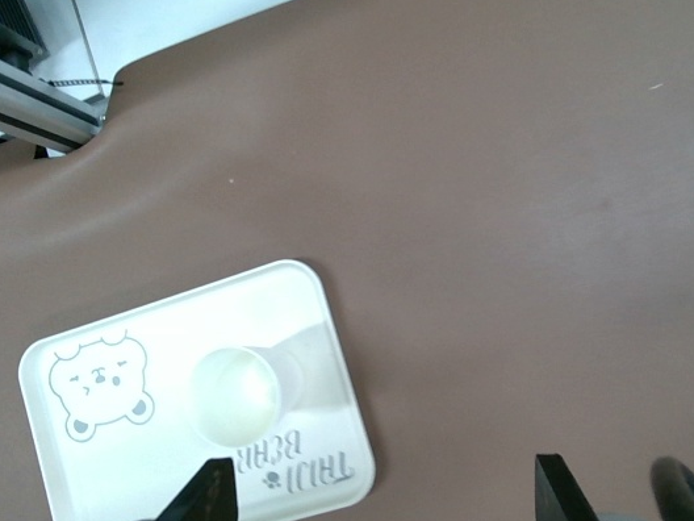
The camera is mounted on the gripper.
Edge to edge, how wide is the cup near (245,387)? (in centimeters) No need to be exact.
Something like 9 centimeters.
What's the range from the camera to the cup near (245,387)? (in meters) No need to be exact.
Roughly 0.46 meters from the viewpoint.
